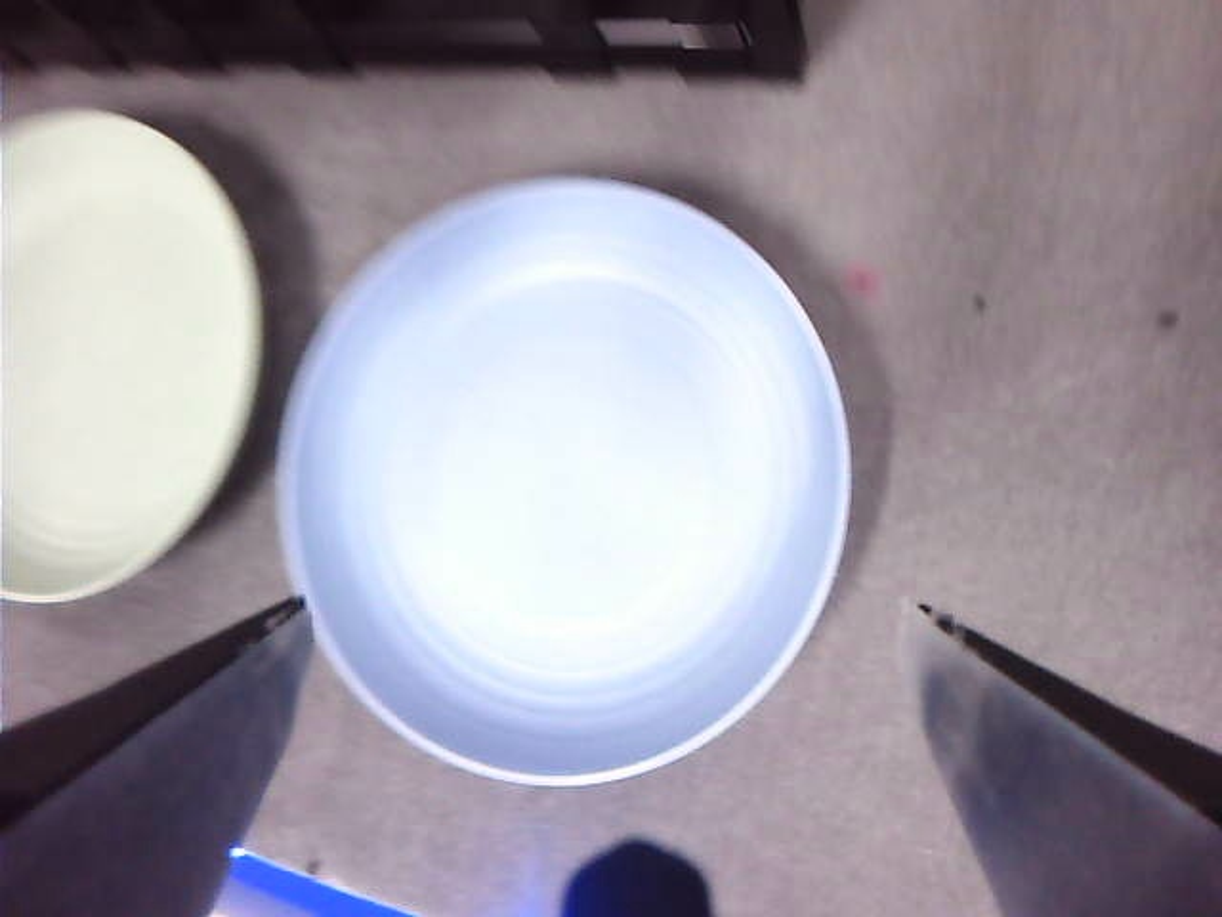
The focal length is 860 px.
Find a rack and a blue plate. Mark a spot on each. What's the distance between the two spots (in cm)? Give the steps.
Rack: pixel (476, 37), depth ≈ 31.1 cm
Blue plate: pixel (564, 480), depth ≈ 30.9 cm
Difference in the image plane ≈ 16.3 cm
Depth difference = 31.1 − 30.9 = 0.2 cm
Straight-line distance = √(difference in the image plane² + depth difference²) = √(16.3² + 0.2²) = 16.3 cm
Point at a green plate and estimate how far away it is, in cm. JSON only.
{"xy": [104, 354], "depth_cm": 37.0}
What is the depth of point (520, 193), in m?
0.300
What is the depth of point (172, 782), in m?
0.093
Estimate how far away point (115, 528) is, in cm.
36.4
